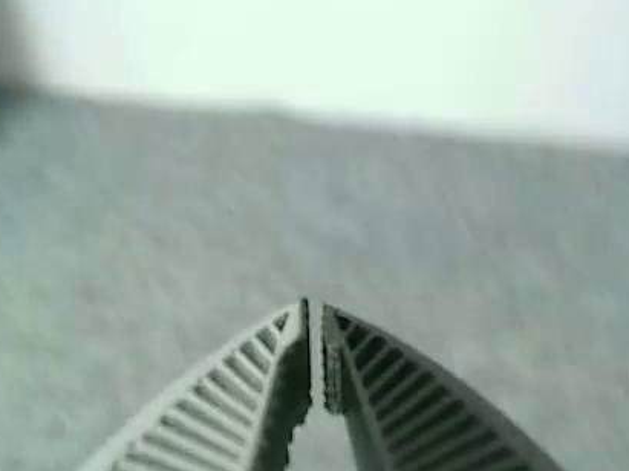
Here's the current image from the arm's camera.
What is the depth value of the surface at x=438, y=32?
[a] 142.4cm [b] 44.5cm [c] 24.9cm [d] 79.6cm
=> b
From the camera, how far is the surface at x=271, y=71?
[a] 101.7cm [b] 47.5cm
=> b
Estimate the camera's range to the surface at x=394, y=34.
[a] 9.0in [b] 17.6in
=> b
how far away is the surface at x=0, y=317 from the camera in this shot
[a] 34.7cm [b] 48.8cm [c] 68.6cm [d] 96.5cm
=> a
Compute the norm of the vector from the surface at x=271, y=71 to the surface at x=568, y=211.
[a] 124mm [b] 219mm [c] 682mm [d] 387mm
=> b
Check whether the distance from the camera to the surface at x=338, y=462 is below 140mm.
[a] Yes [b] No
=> b
